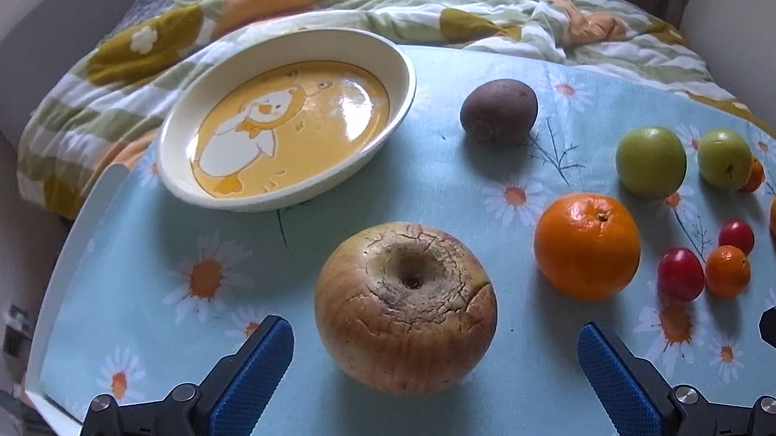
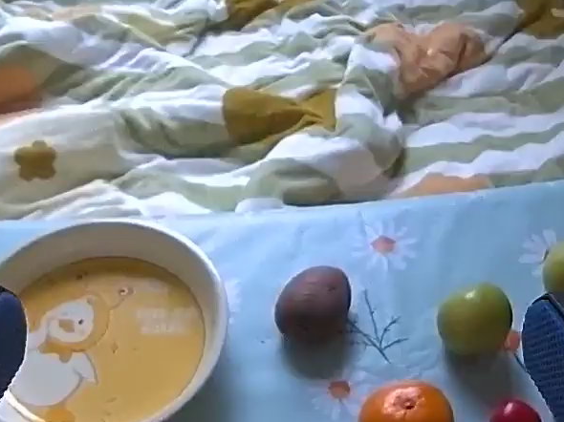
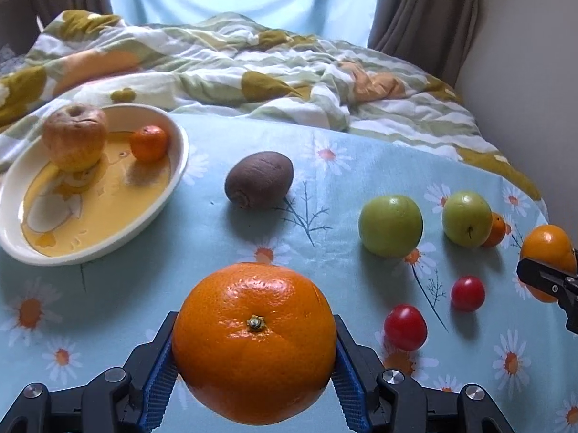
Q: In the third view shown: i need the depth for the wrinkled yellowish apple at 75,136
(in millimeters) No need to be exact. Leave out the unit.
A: 208
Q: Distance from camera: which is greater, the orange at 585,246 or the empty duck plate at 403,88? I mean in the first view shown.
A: empty duck plate
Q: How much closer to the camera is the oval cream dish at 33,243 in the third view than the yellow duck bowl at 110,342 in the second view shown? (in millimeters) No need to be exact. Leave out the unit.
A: 184
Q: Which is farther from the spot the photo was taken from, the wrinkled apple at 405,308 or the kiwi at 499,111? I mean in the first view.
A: kiwi
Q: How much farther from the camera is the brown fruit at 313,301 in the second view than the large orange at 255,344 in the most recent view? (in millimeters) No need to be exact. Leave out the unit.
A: 304
